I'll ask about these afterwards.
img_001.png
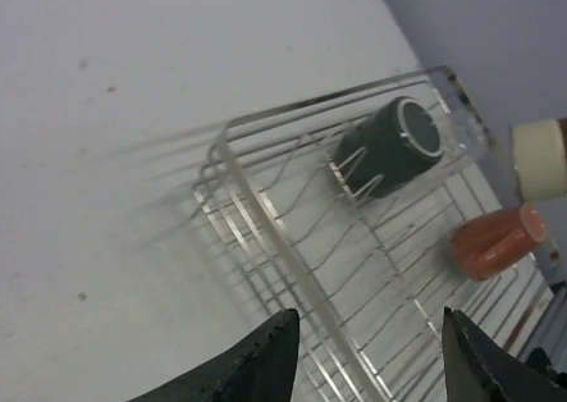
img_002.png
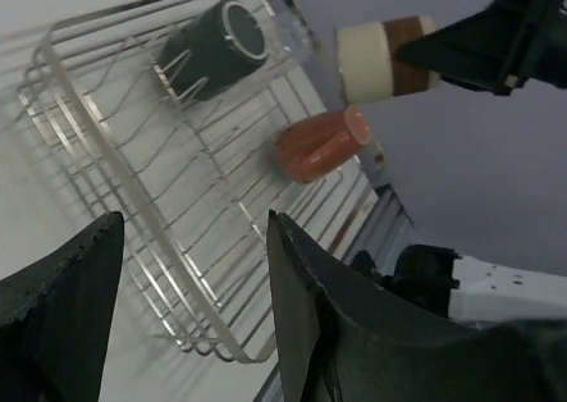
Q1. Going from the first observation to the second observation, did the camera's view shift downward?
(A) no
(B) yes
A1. B

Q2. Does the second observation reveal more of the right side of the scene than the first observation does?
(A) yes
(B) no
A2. A

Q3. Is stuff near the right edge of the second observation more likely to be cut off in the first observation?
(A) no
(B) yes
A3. B

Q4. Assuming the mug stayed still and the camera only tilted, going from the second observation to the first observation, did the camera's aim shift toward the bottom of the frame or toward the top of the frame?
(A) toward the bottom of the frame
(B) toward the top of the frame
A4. B

